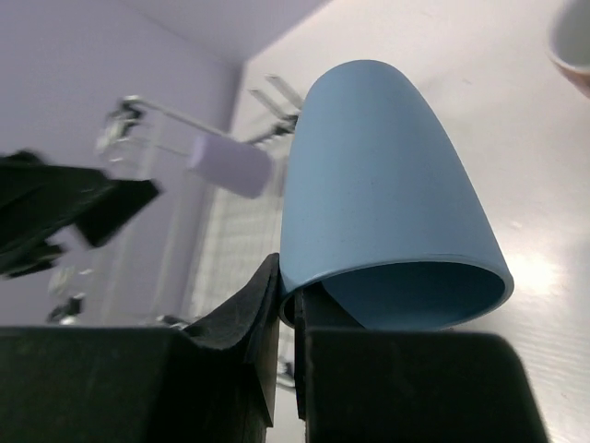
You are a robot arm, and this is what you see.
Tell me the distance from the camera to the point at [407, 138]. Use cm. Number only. 12.3
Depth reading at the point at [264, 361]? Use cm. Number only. 7.6
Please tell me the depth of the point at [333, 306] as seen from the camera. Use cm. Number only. 9.1
